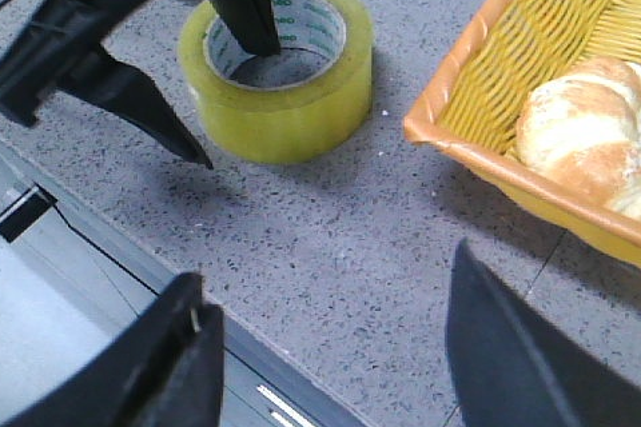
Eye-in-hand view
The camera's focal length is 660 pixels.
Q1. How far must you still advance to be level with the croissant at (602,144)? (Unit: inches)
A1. around 6.9 inches

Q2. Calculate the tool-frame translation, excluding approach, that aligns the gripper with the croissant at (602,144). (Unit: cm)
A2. 12.2 centimetres to the right, then 3.5 centimetres down

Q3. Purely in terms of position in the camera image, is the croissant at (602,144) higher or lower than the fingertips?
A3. higher

